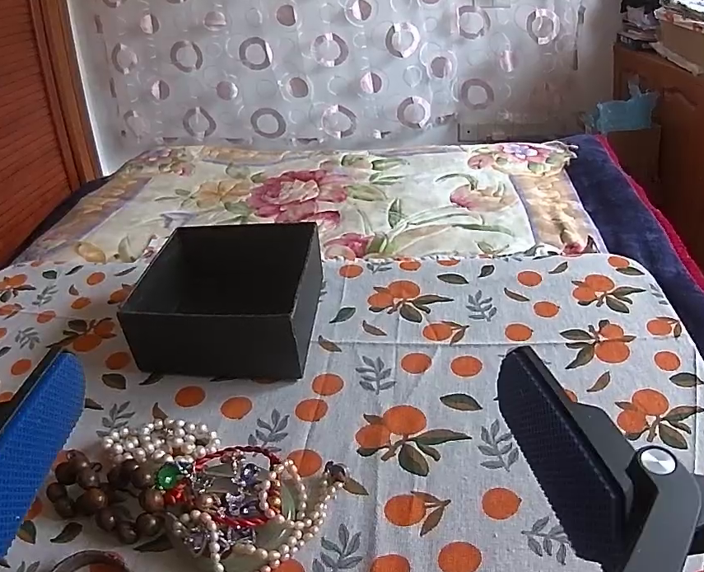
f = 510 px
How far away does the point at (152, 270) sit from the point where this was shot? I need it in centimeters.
37.7cm
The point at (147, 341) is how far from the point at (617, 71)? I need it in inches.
88.6in
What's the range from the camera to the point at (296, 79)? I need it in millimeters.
2061mm
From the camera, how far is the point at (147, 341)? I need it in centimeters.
33.6cm
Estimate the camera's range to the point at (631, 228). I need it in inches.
38.7in
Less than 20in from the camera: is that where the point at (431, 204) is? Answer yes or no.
no
